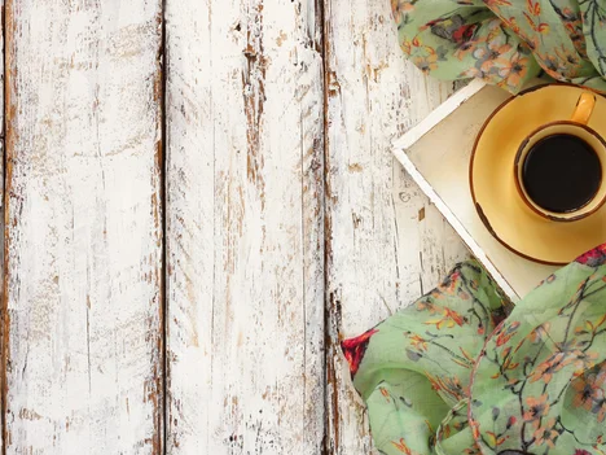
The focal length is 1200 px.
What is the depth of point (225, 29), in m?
1.074
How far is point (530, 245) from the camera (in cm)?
99.7
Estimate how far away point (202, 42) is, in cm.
107.4
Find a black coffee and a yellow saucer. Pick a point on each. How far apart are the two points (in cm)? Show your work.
Black coffee: pixel (561, 173), depth ≈ 98.0 cm
Yellow saucer: pixel (512, 204), depth ≈ 99.9 cm
Gap across the image ≈ 4.5 cm
Depth gap = 99.9 − 98.0 = 1.9 cm
Distance = √(gap across the image² + depth gap²) = √(4.5² + 1.9²) = 4.9 cm
